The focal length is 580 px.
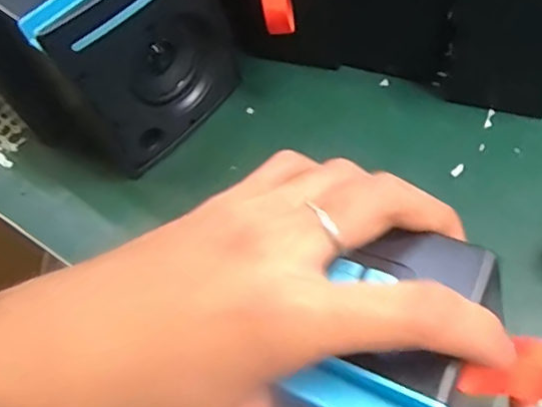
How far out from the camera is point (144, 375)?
17.5 centimetres

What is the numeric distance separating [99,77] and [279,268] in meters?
0.248

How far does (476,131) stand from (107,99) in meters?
0.261

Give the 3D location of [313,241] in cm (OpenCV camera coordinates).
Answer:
(1.4, 1.2, 18.7)

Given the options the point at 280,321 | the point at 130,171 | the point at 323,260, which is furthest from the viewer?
the point at 130,171

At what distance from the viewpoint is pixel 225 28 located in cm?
43.5

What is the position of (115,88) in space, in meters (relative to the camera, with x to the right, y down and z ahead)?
(-0.100, -0.076, 0.397)

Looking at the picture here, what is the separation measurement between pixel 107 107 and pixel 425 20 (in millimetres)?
239

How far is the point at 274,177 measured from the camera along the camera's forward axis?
221 millimetres

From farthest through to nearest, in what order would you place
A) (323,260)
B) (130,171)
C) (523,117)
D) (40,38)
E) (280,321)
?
(130,171), (523,117), (40,38), (323,260), (280,321)

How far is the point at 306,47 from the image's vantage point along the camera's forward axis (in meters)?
0.457

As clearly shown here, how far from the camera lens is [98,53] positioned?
36.1cm

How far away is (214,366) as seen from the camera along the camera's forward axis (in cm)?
17.3

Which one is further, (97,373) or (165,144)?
(165,144)

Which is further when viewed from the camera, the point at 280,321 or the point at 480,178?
the point at 480,178

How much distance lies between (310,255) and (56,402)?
8.5 cm

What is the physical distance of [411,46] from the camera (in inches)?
17.45

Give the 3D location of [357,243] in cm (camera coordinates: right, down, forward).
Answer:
(3.0, 1.3, 19.4)

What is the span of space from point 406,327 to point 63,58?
26.7 cm

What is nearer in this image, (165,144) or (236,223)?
(236,223)

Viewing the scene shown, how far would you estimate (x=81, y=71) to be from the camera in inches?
14.35

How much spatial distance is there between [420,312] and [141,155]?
1.041ft

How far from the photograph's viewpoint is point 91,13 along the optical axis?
0.339m
